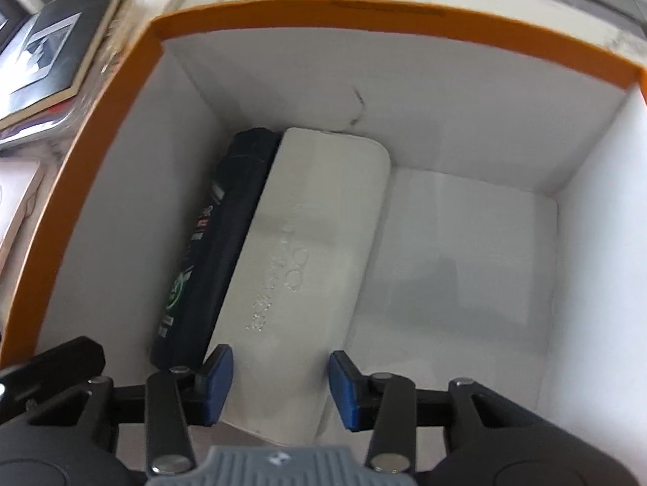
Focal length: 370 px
Which direction, right or left, gets the white case at pixel 312,241 over to the black bottle at pixel 208,251? Answer: left
On screen, relative to the orange box at pixel 288,12, is the black bottle at pixel 208,251 up or down? Answer: down
How does the black bottle at pixel 208,251 compare with the orange box at pixel 288,12 in distance from the camera? Answer closer or farther. Answer: farther
I need to know whether the white case at pixel 312,241 is too wide for fingers that open to 5in. Is it? Answer: no
Tell me the move, in the camera's own directions (left/right, up/down, forward/back), that brings the white case at pixel 312,241 to where the orange box at pixel 288,12 is. Answer: left by 0in / up by 3in / back by 2in
